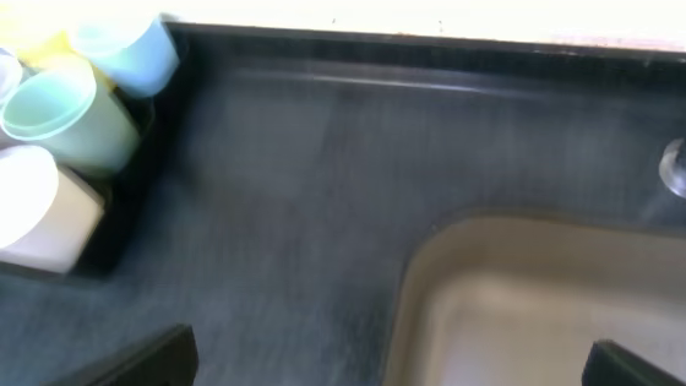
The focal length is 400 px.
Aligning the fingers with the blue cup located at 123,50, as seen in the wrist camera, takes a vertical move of 1.3 inches up.
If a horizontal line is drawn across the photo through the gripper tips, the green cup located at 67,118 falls above it.
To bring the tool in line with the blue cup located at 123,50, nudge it left.
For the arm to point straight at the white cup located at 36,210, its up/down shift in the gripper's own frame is 2.1 inches down.
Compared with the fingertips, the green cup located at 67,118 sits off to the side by 9.9 inches left.
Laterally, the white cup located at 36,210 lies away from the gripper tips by 9.7 inches left.
